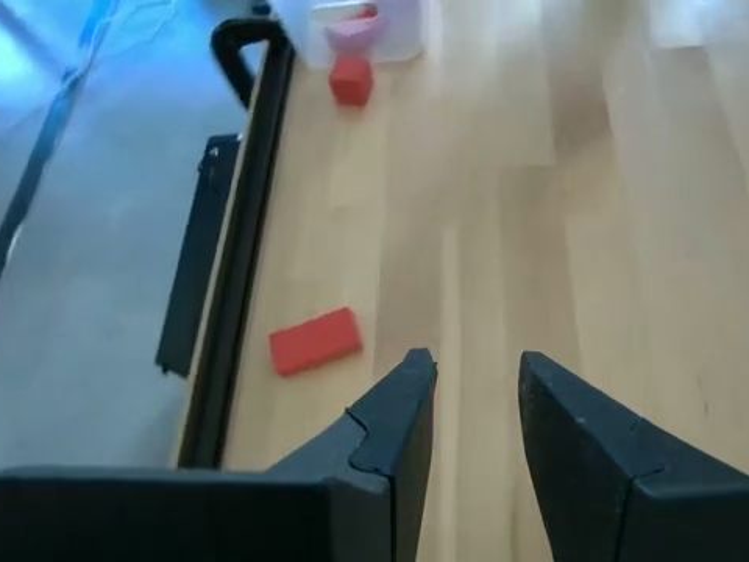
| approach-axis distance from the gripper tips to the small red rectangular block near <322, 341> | 22.2 centimeters |
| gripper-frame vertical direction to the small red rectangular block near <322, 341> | down |
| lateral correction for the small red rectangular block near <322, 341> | left |
